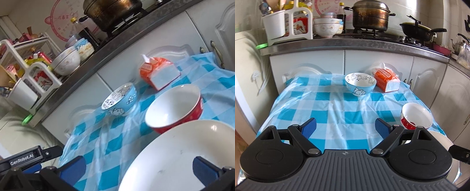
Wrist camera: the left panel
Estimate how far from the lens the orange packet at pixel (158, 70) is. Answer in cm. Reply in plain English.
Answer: From the lens, the orange packet at pixel (158, 70) is about 44.8 cm away.
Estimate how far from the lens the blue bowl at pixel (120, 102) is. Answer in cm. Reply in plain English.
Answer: From the lens, the blue bowl at pixel (120, 102) is about 43.7 cm away.
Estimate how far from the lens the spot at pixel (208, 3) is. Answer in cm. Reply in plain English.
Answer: From the lens, the spot at pixel (208, 3) is about 45.7 cm away.
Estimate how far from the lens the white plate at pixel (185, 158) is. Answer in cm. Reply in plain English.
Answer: From the lens, the white plate at pixel (185, 158) is about 19.4 cm away.
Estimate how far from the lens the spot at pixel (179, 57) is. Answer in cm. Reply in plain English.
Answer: From the lens, the spot at pixel (179, 57) is about 55.4 cm away.
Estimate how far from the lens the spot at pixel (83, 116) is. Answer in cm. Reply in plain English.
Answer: From the lens, the spot at pixel (83, 116) is about 69.4 cm away.
